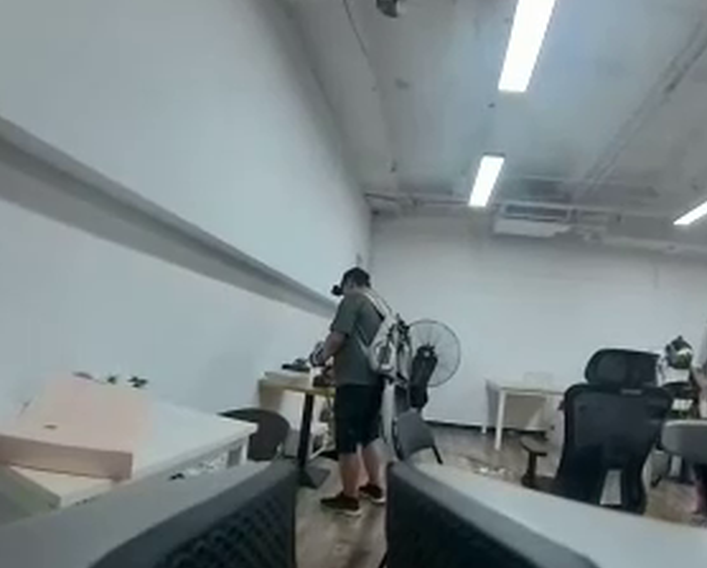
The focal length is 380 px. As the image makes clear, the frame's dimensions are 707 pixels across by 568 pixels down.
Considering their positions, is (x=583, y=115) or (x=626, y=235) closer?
(x=583, y=115)

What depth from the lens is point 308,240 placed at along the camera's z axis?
9.900ft

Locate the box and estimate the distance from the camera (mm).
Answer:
(67,426), 792 mm

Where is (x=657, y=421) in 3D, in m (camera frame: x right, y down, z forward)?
(1.304, 0.588, 1.358)

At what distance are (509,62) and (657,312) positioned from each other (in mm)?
4809

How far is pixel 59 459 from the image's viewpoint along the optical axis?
57.6cm

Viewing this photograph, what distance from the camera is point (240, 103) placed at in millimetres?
1786

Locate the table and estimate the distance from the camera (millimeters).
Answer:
[192, 441], 933 millimeters

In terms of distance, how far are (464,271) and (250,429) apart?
14.972ft

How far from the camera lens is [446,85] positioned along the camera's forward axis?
3058 mm

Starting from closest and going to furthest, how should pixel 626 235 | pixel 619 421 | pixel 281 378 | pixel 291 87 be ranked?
pixel 619 421, pixel 291 87, pixel 281 378, pixel 626 235

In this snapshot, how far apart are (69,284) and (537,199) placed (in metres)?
5.031

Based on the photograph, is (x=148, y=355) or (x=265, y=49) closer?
(x=148, y=355)

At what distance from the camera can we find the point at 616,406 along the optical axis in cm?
141.4

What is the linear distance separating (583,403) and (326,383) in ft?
5.982

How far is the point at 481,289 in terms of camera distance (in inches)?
206.48

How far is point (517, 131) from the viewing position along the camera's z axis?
11.801 feet

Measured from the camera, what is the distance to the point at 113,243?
1.284 m

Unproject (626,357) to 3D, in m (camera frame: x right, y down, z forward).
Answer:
(1.188, 0.321, 1.464)
